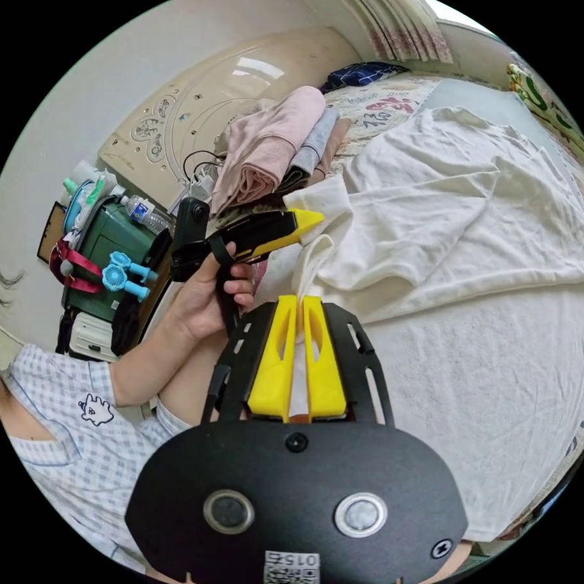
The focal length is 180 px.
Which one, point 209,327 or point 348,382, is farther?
point 209,327

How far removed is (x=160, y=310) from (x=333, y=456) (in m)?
0.73

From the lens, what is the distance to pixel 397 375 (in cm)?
15.9

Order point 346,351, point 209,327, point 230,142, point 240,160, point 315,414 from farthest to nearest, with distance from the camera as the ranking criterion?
1. point 230,142
2. point 240,160
3. point 209,327
4. point 346,351
5. point 315,414

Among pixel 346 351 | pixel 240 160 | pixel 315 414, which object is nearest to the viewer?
pixel 315 414

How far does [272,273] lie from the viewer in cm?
30.7

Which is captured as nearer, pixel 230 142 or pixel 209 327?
pixel 209 327

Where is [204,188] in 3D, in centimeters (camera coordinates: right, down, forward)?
(-32.0, -37.6, 56.4)

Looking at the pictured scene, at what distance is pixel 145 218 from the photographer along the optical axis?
2.078ft

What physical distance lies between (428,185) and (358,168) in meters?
0.13

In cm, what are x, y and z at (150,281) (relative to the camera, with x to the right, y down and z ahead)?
(-58.9, -4.9, 62.9)

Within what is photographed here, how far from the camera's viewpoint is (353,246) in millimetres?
227

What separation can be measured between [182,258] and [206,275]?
1.88 inches

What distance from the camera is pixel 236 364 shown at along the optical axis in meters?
0.07

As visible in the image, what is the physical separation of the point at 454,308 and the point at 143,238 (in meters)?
1.03

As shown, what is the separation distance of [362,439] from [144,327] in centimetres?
82.1

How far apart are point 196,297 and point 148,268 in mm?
717

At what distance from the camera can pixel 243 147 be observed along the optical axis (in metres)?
0.35

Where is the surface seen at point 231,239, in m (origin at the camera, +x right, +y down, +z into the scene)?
(-0.063, -0.055, 0.179)

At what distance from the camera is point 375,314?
19.5 centimetres

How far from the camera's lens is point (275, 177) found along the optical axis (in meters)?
0.32

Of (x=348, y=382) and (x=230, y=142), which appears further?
(x=230, y=142)

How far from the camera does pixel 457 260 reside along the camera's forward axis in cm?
16.0
